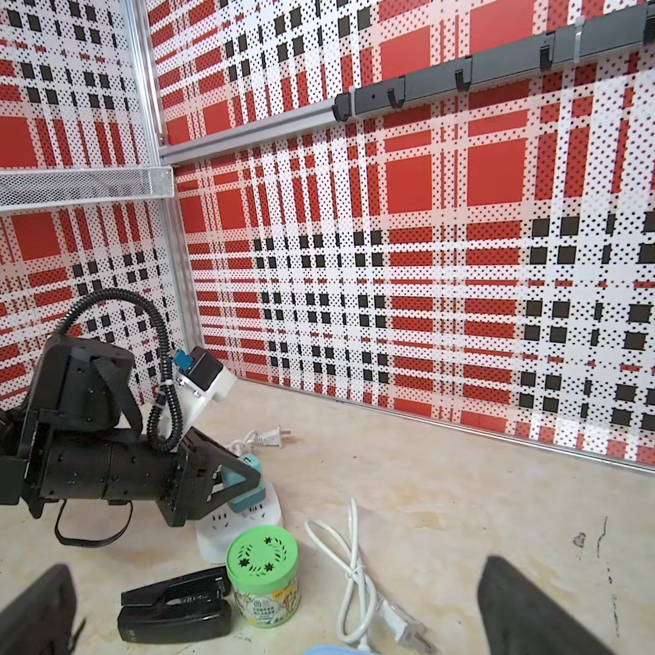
The off-center distance of the stapler from the gripper centerline is 8 cm left.
For the fingertips to be even with the stapler, the arm must advance 17 cm.
The gripper's vertical error to the stapler, expressed in its own frame, is 27 cm down.
